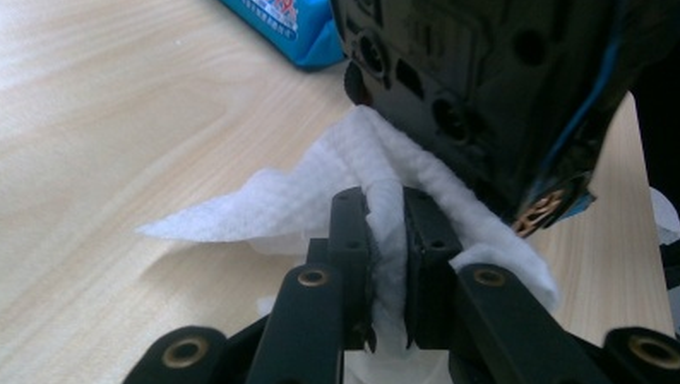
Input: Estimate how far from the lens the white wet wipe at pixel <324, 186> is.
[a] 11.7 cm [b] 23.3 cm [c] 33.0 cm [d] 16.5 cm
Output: [a]
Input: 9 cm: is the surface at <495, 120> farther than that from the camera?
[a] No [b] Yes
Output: [a]
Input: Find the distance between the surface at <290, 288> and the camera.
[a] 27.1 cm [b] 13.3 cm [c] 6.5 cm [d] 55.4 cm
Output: [c]
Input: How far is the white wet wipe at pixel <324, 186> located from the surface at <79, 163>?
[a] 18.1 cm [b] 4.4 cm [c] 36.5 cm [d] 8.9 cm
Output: [d]
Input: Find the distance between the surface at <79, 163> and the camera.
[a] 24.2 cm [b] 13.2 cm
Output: [b]
